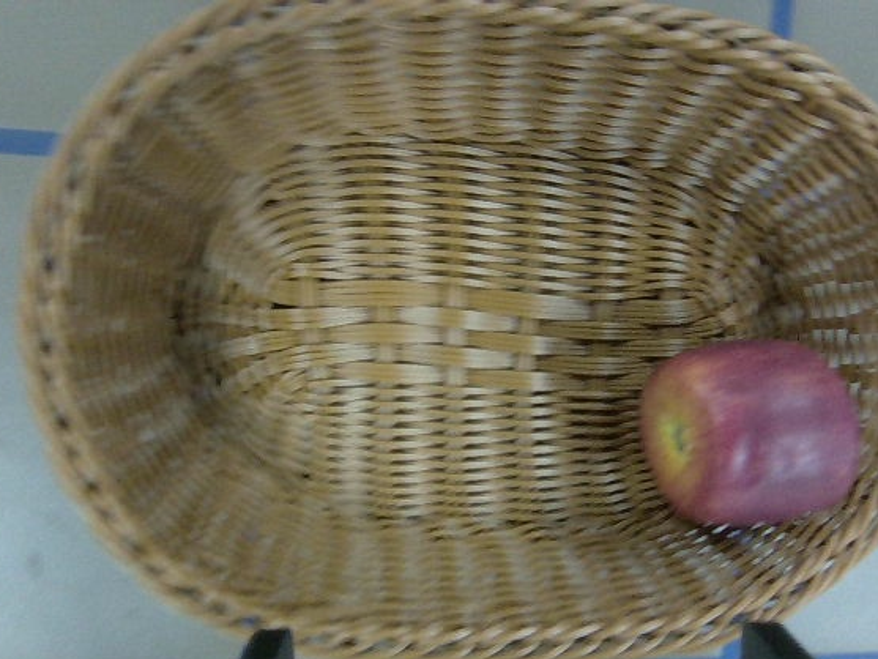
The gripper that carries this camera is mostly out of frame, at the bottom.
Q1. The basket at <369, 259> sideways from the fingers: how far? [millimeters]
A1. 51 left

Q2. On which side, left or right, of the fingers is the red apple at <751, 434>?
A2. right

Q3. How far in front of the tool tip does the basket at <369, 259> sit along the gripper's pointing direction, ignoring sideways offset? [millimeters]
A3. 162

Q4. How far to go forward till I'm level with the red apple at <751, 434>? [millimeters]
A4. 123

